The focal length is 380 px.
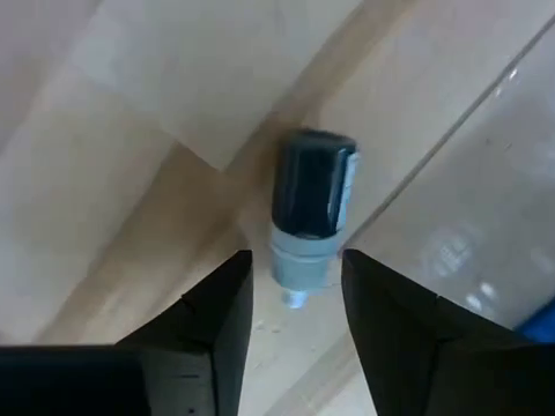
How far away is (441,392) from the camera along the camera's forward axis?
0.06 m

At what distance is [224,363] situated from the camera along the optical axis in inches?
2.73

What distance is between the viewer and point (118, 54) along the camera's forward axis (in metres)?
0.08

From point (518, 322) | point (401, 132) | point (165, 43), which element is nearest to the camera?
point (165, 43)

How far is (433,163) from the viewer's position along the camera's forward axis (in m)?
0.11

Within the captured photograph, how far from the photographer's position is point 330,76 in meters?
0.10

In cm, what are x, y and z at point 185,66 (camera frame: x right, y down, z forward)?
(-2.1, -3.3, 8.6)

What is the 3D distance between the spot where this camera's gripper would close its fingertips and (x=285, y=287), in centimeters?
1.1

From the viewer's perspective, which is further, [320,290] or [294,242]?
[320,290]

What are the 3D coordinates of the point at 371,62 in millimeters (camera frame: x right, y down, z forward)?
(24, -37, 96)

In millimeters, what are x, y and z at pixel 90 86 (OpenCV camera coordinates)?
(-42, -28, 83)

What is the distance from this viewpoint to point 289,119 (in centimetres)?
9.6

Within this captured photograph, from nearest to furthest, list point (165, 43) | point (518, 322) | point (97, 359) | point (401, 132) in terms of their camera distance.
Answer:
point (97, 359) < point (165, 43) < point (401, 132) < point (518, 322)

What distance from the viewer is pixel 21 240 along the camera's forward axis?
9.3 centimetres

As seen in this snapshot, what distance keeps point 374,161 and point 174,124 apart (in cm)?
5.5

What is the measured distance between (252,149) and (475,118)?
2.56 inches

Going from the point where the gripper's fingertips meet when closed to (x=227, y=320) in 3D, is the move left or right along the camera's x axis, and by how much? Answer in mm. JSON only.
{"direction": "left", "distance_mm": 18}

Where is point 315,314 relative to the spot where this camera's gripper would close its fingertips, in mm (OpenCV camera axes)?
(4, 17, 14)

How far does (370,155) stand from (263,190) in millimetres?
32

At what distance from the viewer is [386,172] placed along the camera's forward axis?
10.9cm

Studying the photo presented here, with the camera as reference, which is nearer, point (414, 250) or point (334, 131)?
point (334, 131)

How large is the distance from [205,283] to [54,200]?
0.04m

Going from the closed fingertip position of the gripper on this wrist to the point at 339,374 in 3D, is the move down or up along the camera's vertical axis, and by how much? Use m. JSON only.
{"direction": "down", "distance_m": 0.042}

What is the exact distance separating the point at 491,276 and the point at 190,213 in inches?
4.22

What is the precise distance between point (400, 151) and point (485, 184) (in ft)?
0.11

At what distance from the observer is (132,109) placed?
8.7 centimetres
